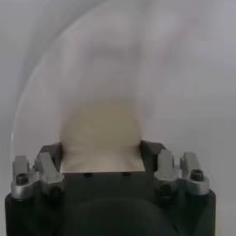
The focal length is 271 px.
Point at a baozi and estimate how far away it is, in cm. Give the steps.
Pixel: (101, 132)
Opposite edges: (60, 137), (141, 137)
Size in pixels = 141 - 60 = 81 px
Physical size ≈ 7.1 cm
Depth = focal length * physical size / size in pixels = 271 * 7.1 / 81 = 23.8 cm
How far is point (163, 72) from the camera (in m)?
0.277
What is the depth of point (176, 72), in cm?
27.9
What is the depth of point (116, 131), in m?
0.236
